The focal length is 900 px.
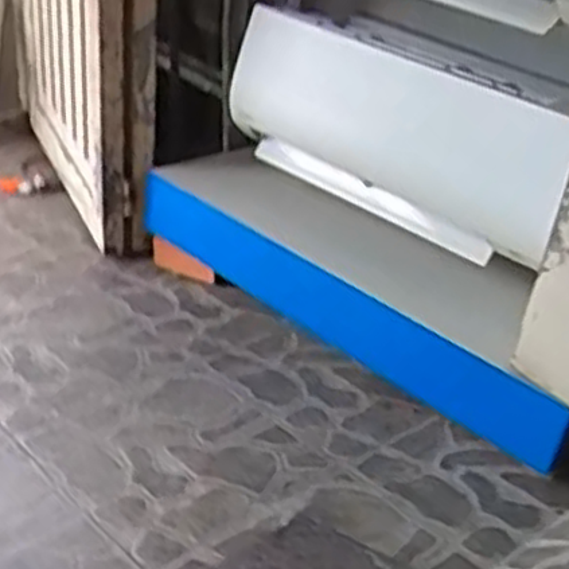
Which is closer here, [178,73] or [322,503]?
[322,503]

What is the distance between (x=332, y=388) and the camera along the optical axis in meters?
1.699

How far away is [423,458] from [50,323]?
806 mm

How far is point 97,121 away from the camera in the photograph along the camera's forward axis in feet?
6.436

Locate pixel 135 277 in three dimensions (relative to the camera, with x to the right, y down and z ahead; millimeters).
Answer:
(-339, -15, 2035)

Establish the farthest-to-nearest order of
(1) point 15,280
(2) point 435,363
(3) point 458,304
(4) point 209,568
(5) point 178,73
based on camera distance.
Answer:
(5) point 178,73 → (1) point 15,280 → (3) point 458,304 → (2) point 435,363 → (4) point 209,568

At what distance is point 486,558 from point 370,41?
41.21 inches

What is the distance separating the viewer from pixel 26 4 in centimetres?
258.1

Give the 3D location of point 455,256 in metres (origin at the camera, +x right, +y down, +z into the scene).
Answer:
(0.324, -0.052, 1.738)

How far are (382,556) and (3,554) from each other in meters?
0.542

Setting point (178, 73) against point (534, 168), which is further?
point (178, 73)

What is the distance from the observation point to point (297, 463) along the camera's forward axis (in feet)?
4.876

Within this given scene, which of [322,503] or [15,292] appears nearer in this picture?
[322,503]

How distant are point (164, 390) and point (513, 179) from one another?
0.716 m

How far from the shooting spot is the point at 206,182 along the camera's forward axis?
7.498 ft

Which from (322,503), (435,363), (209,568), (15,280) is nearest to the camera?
(209,568)

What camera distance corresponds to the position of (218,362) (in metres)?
1.753

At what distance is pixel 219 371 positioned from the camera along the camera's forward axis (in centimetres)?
170.7

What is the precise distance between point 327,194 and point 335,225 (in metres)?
0.076

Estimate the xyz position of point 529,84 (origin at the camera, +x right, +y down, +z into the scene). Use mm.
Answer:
(409, -334, 1556)

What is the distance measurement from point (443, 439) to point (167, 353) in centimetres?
54.9

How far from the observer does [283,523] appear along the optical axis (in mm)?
1345

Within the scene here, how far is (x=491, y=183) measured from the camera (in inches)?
62.66
